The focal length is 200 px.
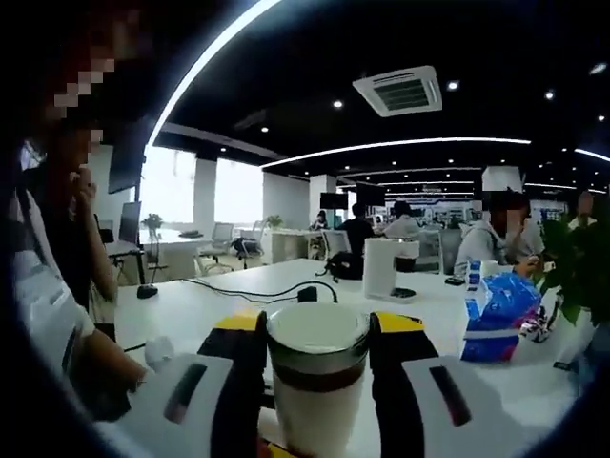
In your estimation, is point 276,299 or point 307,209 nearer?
point 276,299

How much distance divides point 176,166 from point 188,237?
2660 millimetres

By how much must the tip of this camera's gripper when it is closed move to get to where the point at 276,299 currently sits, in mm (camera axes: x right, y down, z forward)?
(-147, 202, 521)

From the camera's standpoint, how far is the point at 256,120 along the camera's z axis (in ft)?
11.65

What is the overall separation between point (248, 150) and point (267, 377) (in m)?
5.24

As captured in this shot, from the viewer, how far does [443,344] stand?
1.070 feet

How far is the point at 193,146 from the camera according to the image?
13.431 feet

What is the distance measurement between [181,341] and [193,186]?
4.91 meters

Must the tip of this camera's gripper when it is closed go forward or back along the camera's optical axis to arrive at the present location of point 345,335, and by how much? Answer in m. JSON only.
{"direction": "back", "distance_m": 0.041}

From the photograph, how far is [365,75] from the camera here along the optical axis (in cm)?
214.9

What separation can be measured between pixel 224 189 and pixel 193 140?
5.298 ft

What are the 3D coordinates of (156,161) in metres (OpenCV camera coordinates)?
(-3.635, -1.419, 3.340)

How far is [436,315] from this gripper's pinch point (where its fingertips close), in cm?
53.9

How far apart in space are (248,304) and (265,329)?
1.833 feet

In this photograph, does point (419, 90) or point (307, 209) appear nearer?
point (419, 90)

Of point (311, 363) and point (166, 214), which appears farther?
point (166, 214)

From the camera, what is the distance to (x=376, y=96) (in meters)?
2.23

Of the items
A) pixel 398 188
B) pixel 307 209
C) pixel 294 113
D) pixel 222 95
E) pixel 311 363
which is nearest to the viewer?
pixel 311 363

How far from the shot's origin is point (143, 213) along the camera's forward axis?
121.49 inches

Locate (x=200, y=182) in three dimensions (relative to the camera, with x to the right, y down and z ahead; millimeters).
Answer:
(-2932, -1047, 4416)

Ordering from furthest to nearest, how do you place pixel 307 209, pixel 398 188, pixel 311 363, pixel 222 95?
1. pixel 307 209
2. pixel 398 188
3. pixel 222 95
4. pixel 311 363

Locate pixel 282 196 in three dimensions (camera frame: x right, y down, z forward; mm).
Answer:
(-1057, -876, 6196)

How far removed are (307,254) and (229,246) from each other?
1.64 metres

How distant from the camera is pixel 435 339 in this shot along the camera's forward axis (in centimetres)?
35.8

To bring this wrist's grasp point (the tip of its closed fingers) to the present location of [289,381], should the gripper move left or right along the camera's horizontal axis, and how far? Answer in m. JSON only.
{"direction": "left", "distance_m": 0.025}

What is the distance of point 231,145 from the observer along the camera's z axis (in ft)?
14.50
